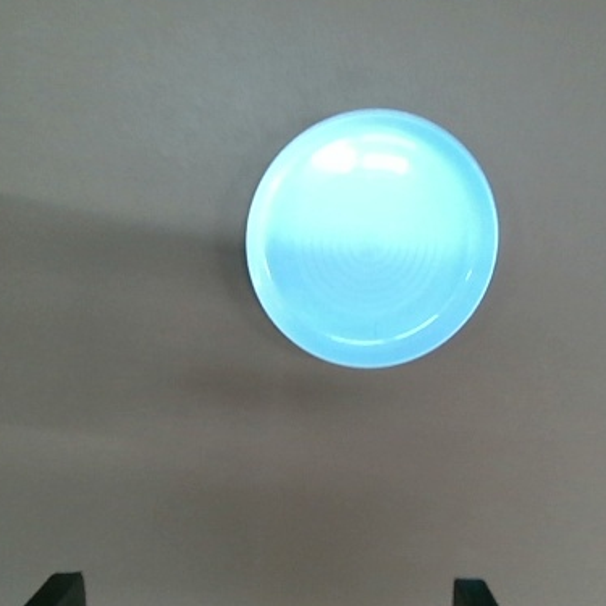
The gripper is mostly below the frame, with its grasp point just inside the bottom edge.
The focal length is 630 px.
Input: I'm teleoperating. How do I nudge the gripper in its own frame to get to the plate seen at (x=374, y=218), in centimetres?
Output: 5.7 to the right; 13.3 up; 32.0 forward
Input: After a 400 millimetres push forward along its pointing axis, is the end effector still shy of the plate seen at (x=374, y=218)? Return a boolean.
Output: False
